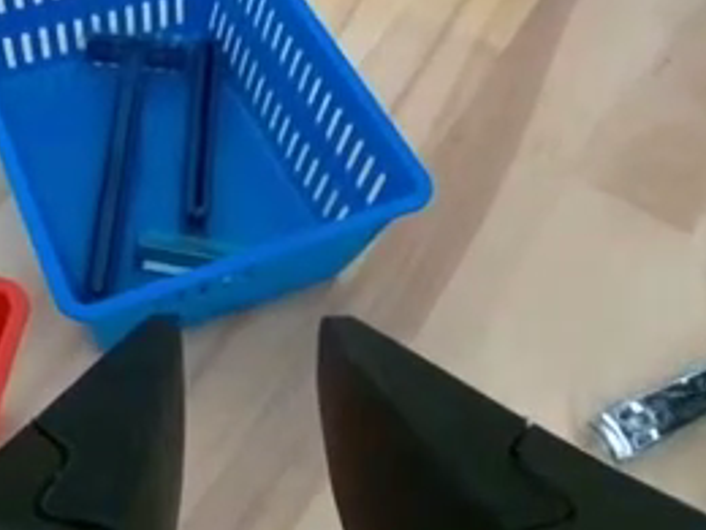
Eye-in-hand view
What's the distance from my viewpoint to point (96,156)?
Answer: 30.8 cm
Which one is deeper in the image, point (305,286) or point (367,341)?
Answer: point (305,286)
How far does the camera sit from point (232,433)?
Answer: 27.0 cm
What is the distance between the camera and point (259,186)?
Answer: 31.8 cm
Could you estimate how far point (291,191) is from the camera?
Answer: 31.9 cm
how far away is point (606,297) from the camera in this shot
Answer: 32.6 cm
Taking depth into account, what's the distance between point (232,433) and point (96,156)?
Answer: 11.3 cm
